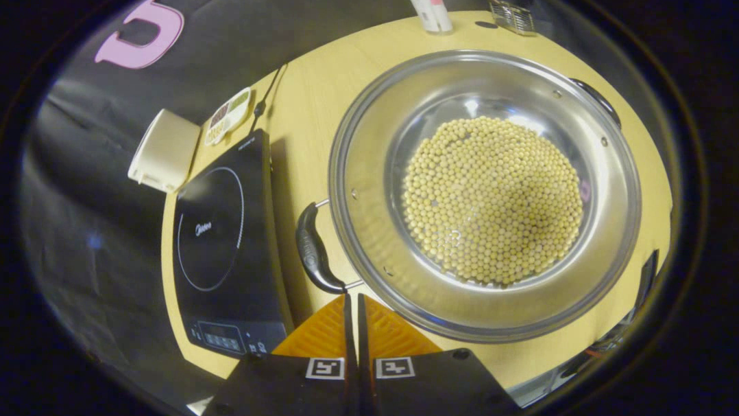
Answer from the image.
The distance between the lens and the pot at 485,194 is 19.9 cm.
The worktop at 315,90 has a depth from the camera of 34.8 cm.
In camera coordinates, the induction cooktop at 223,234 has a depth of 24.4 cm.
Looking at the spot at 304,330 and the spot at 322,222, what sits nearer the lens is the spot at 304,330.
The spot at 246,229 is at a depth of 23.2 cm.
